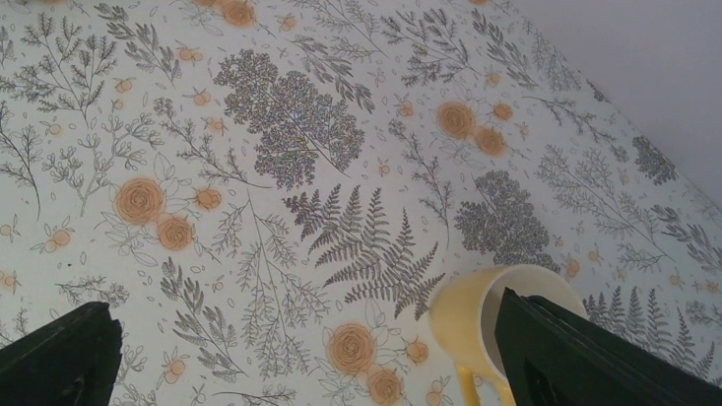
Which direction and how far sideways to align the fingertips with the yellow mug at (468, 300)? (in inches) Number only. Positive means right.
+4
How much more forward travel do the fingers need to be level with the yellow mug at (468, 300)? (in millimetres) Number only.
157
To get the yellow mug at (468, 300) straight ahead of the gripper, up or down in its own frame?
down
